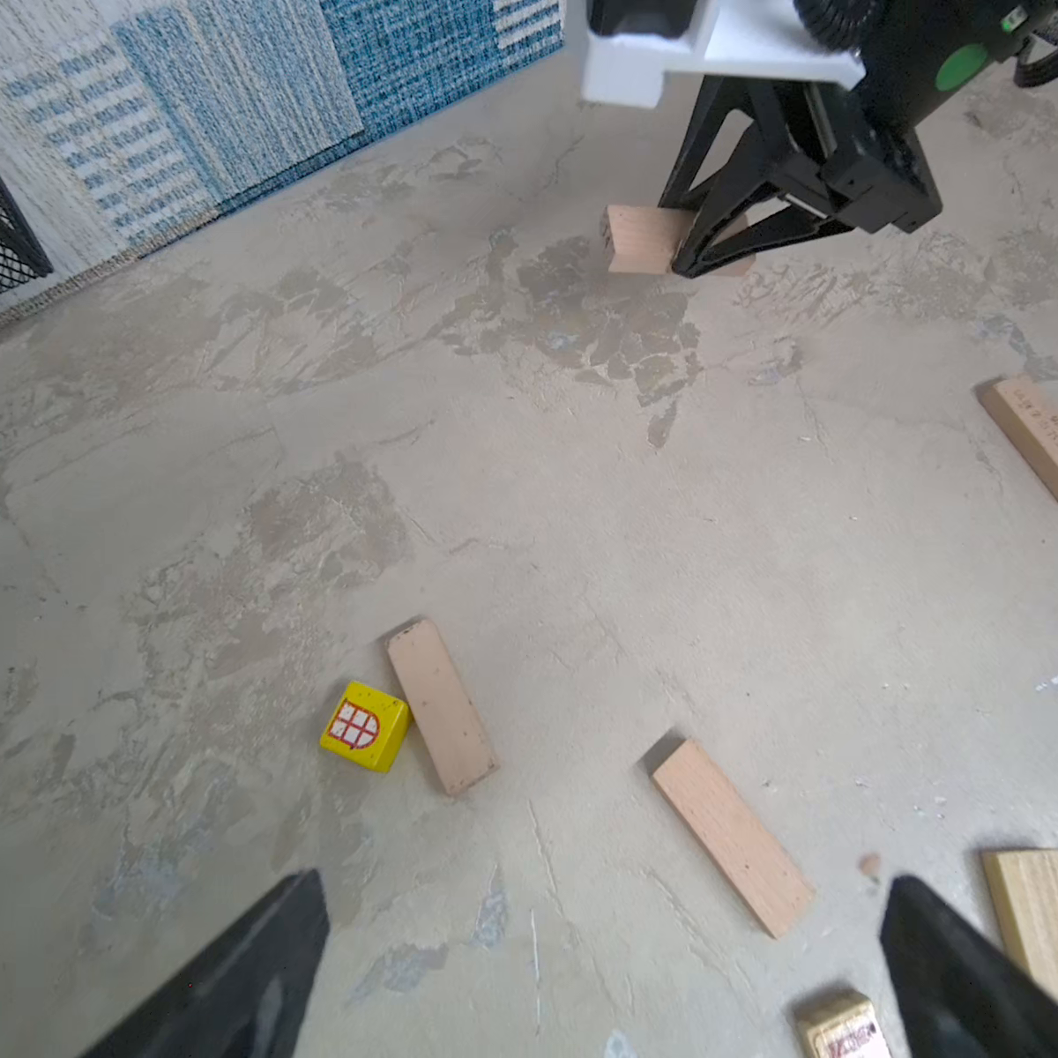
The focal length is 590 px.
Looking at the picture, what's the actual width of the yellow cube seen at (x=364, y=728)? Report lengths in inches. 1.3 in
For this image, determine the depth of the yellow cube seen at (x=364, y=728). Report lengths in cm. 26.7 cm
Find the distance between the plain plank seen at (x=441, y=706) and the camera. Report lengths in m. 0.276 m
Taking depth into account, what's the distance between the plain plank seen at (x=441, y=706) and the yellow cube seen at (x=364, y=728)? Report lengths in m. 0.034 m
